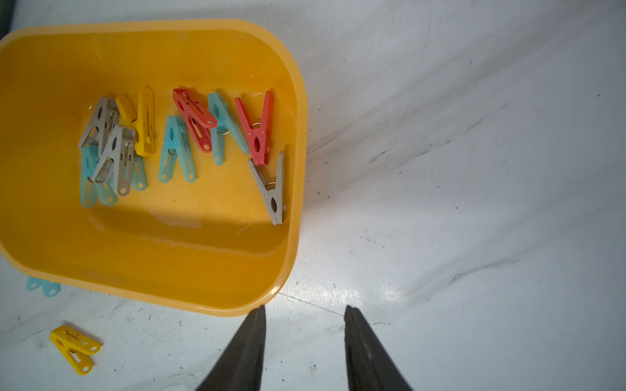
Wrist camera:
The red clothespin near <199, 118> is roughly one inch across.
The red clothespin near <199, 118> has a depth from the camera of seven inches.
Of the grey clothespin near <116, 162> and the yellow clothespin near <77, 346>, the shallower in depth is the grey clothespin.
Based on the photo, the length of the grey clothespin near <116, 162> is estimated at two inches.
